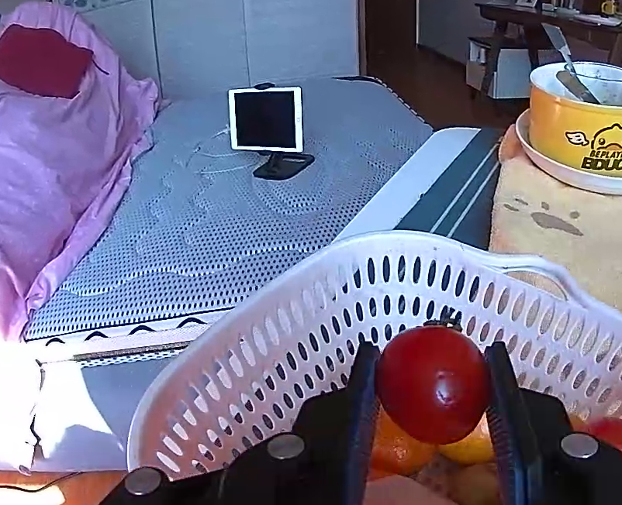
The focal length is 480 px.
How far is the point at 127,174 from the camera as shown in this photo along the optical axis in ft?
4.68

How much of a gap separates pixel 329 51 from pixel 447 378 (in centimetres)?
355.1

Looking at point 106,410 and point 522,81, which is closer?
point 106,410

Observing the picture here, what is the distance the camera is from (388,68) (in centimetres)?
404.8

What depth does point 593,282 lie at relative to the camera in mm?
263

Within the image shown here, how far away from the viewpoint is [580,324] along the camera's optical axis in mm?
169

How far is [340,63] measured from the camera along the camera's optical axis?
3371 millimetres

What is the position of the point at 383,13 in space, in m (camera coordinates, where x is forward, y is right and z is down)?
(4.788, 0.692, -2.645)

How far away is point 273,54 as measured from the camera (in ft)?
10.86

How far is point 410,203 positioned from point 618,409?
27.9cm

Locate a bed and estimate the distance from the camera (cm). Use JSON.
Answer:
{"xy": [247, 196], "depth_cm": 120.1}

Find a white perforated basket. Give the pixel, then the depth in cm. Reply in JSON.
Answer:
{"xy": [278, 351], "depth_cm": 19.2}

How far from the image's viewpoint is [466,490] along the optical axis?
0.510 feet

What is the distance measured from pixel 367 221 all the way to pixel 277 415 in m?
0.23

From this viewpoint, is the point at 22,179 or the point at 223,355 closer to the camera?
the point at 223,355

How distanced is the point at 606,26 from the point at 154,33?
2963mm

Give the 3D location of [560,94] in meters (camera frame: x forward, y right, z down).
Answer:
(0.374, 0.221, -0.147)

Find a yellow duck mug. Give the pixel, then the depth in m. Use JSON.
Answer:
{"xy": [596, 126], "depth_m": 0.331}

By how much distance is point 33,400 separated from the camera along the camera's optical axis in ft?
2.76

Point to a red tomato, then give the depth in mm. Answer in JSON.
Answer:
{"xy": [433, 386], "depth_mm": 101}

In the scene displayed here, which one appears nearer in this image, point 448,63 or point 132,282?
point 132,282
